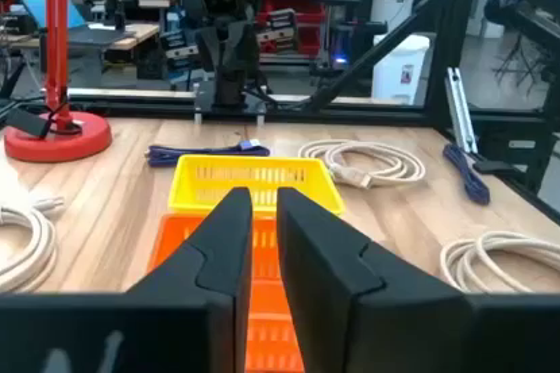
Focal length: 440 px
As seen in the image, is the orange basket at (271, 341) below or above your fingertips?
Below

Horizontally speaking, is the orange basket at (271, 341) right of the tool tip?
Yes

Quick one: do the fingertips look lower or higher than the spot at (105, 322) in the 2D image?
Higher

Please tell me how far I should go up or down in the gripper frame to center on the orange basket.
Down: 0.181 metres

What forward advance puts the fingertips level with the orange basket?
Approximately 0.137 metres

